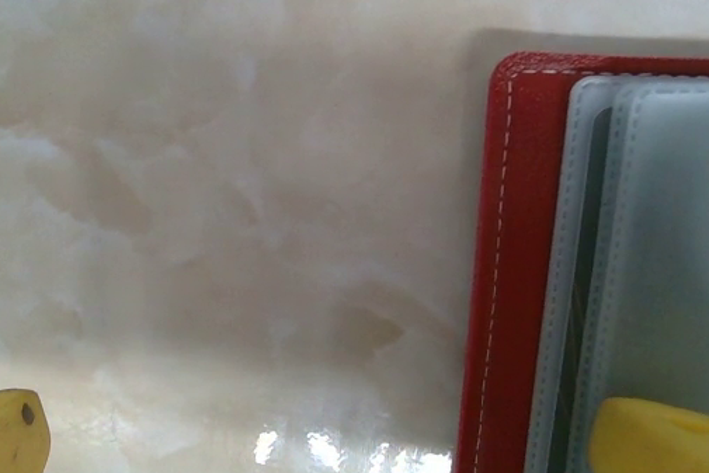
The left/right displacement of the red card holder located at (531, 83) relative to the tool tip is 4 cm right.
On the wrist cam picture, the red card holder located at (531, 83) is away from where the fingers aim, vertically, by 5 cm up.
